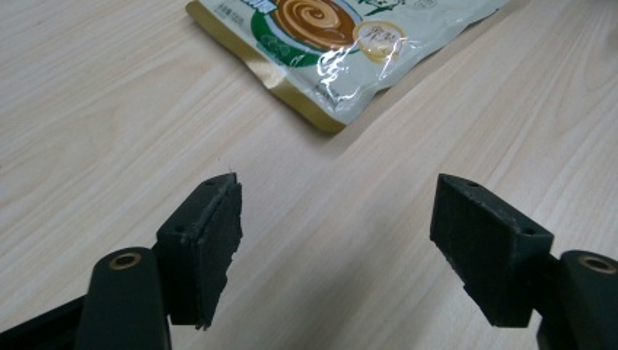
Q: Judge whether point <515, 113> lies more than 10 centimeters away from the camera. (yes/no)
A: Yes
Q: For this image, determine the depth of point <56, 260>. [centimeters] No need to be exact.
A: 13 centimeters
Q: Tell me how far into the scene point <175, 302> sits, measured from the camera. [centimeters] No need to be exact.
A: 7 centimeters
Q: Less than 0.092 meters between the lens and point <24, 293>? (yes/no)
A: No
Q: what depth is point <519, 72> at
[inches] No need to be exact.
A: 7 inches
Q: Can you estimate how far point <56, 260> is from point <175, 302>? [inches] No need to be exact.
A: 4 inches
